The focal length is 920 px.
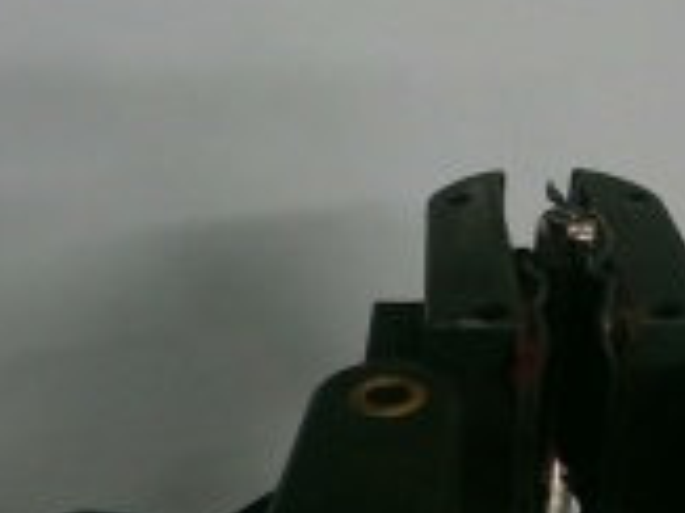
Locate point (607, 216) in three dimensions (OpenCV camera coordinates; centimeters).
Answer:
(2.7, -0.4, 9.1)

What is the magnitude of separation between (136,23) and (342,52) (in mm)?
34

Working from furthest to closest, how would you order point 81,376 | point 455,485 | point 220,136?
1. point 220,136
2. point 81,376
3. point 455,485

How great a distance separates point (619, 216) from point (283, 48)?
8.1cm

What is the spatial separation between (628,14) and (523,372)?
139 mm

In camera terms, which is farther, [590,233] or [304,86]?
[304,86]

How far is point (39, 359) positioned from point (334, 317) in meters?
0.04

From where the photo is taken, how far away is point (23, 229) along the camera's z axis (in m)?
0.13

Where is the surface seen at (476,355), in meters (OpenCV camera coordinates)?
(0.012, 0.008, 0.077)

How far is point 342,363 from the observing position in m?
0.13

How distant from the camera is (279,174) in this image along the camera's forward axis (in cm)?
14.3

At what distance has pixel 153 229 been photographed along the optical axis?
0.435 ft

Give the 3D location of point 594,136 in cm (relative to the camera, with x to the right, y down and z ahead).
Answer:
(4.9, -2.3, 17.2)

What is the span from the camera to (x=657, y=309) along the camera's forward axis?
0.08 m

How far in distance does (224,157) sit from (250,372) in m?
0.03

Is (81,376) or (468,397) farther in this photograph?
(81,376)

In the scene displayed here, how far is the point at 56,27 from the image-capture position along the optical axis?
0.465 ft

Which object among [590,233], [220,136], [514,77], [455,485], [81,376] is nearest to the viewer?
[455,485]

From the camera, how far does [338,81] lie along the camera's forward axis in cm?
15.6

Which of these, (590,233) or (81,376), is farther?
(81,376)

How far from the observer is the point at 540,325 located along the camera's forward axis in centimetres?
8.2

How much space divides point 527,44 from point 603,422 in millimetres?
114

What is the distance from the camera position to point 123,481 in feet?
0.38
